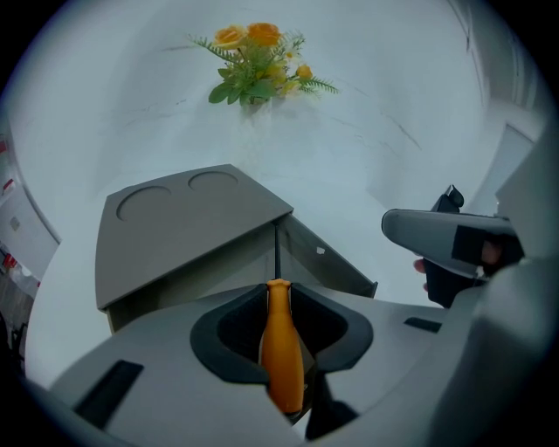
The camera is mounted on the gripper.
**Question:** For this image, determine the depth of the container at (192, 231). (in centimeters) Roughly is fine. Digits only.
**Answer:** 12

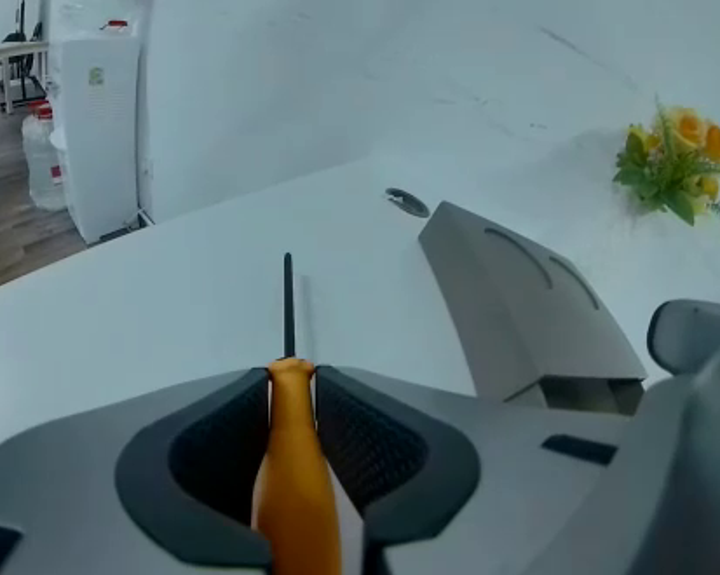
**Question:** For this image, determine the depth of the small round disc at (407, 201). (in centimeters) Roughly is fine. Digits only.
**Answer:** 34

